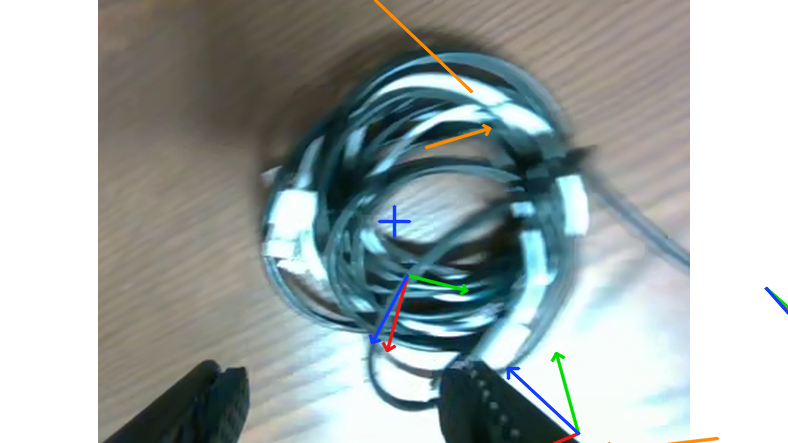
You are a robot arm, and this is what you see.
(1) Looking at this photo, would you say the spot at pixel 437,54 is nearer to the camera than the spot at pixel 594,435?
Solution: Yes.
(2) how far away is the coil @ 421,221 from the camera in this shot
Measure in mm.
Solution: I'd estimate 201 millimetres.
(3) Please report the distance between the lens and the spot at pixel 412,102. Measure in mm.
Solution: Depth: 189 millimetres.
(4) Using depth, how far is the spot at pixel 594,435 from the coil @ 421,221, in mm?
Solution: About 127 millimetres apart.
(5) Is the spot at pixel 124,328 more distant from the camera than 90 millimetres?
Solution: Yes.
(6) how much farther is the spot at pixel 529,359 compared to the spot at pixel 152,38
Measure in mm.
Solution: Estimated 35 millimetres.
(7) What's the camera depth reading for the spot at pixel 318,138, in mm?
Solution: Estimated at 187 millimetres.
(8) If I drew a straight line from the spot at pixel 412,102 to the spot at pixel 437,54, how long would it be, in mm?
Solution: Looks like 21 millimetres.
